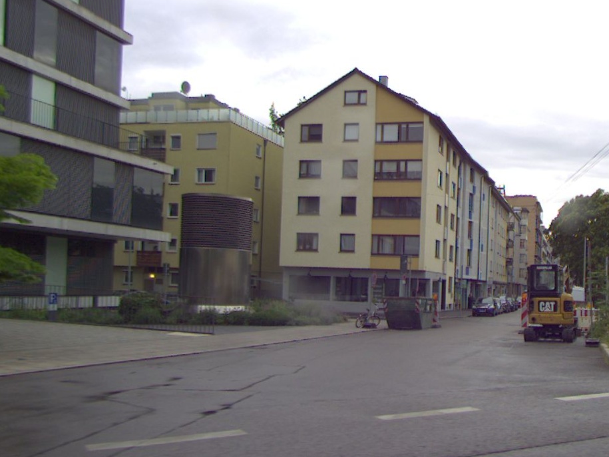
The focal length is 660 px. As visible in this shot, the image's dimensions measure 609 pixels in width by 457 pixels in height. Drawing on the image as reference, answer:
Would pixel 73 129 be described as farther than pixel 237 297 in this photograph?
Yes

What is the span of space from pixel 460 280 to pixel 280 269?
17.7m

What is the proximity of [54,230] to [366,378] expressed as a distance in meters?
28.7

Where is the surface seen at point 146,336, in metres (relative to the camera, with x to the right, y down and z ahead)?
(-3.96, 2.68, 17.57)

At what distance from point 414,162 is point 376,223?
5319mm

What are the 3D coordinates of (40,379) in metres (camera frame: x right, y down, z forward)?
(-3.76, 2.11, 10.14)

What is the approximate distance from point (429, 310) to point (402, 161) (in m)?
19.8

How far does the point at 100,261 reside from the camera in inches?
1520

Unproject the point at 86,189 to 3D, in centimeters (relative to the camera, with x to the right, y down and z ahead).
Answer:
(-1020, -171, 3380)

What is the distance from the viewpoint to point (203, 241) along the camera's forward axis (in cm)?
3162

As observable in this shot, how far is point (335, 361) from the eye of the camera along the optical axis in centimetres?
1262

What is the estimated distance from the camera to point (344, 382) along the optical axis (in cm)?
974

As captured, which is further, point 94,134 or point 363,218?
point 363,218

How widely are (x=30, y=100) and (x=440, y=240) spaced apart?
33.9 m

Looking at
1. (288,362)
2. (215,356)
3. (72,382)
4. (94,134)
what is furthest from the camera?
(94,134)

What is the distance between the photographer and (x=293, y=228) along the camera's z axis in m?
52.6

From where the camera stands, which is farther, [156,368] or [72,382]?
[156,368]

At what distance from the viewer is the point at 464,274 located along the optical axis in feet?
219

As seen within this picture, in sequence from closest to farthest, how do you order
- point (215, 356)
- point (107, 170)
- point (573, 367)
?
point (573, 367) → point (215, 356) → point (107, 170)

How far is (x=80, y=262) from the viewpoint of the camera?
122 feet

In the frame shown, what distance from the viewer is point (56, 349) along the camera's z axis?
1371 centimetres

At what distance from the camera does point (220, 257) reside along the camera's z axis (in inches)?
1243

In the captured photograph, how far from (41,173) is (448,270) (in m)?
48.2
